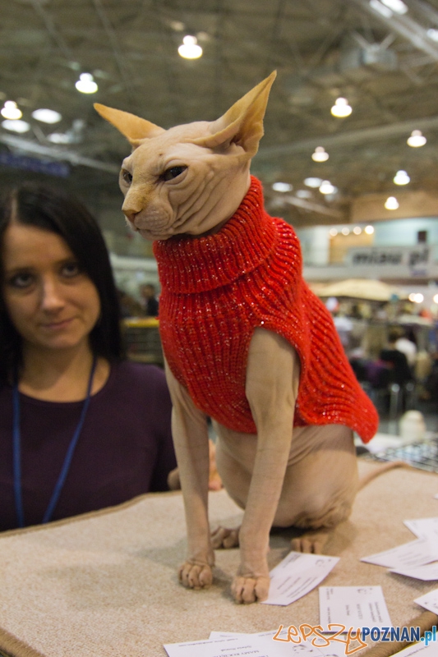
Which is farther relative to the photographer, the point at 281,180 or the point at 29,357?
the point at 281,180

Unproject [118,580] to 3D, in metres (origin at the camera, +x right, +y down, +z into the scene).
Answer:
(-0.16, 0.41, 0.88)

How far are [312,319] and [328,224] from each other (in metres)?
4.67

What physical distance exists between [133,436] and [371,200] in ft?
17.2

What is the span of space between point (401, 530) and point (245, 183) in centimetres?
75

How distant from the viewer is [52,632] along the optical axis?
2.35ft

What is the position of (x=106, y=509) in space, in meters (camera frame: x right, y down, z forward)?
(-0.24, 0.39, 1.16)

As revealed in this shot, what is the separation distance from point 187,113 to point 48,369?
4.28 meters

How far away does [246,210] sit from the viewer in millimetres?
779

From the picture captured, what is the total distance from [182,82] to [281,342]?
4771mm

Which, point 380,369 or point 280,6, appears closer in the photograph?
point 280,6

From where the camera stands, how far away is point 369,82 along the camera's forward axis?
15.2 ft

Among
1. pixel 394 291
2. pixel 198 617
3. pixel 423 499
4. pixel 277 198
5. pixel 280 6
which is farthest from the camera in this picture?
pixel 394 291

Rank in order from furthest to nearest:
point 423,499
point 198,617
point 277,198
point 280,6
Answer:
point 277,198 → point 280,6 → point 423,499 → point 198,617

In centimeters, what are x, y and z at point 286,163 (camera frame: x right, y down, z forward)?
(66, -162, 529)

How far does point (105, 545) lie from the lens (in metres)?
1.01

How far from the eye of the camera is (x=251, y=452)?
899 mm

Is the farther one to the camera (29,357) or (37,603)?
(29,357)

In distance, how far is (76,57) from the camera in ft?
15.1

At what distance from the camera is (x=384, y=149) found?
5609 millimetres

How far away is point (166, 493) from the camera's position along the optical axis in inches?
50.6

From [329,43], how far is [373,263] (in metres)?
2.53

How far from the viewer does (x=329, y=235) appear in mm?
5316
